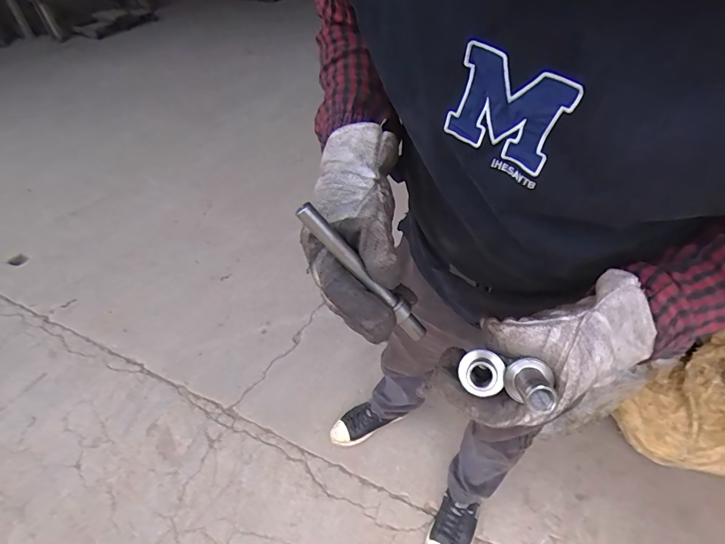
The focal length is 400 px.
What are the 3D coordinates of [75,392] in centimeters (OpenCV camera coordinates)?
(-110.5, 46.4, 154.3)

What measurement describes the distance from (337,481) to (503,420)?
1.036 m

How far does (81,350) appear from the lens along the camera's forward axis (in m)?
1.651

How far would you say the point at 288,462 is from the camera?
1.256 meters

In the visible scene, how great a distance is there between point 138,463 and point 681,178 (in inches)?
62.98

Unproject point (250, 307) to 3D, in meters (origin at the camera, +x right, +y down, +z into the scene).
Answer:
(-0.496, 0.158, 1.769)

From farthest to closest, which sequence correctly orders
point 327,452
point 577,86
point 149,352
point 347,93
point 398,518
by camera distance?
1. point 149,352
2. point 327,452
3. point 398,518
4. point 347,93
5. point 577,86

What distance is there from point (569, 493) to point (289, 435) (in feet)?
2.852

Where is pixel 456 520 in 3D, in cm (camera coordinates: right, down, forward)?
(24.9, 65.7, 105.8)

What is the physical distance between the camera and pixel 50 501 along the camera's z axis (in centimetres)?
129.4

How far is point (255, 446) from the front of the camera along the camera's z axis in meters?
1.308

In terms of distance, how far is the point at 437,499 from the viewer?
1165 mm

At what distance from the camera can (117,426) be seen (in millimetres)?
1400

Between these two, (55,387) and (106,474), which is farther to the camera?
(55,387)

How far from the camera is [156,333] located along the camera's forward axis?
1.678 m

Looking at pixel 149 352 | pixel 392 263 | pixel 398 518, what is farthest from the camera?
pixel 149 352

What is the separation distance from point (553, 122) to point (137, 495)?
150.0 centimetres

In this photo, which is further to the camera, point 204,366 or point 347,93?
point 204,366

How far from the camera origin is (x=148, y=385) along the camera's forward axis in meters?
1.516

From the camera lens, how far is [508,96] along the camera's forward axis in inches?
9.83

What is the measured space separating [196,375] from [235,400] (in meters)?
0.195

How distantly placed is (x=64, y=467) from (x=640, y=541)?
179.5cm
